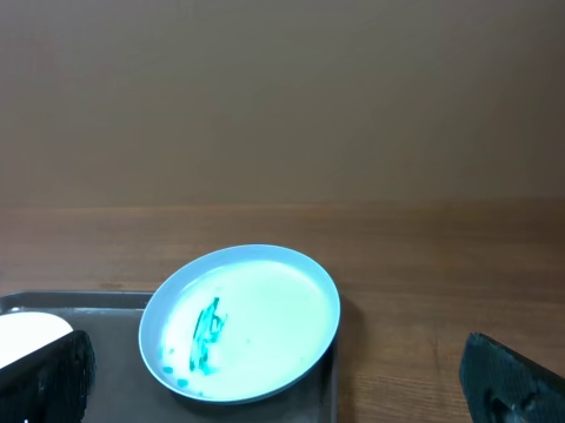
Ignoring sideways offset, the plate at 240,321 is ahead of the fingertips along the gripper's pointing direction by 21.1 centimeters.
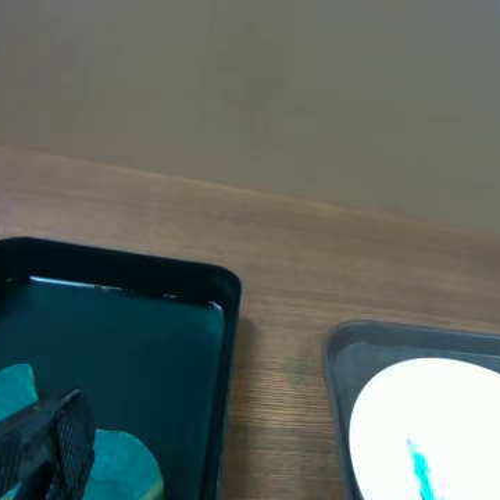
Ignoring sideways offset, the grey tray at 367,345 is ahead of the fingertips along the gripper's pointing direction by 23.7 centimeters.
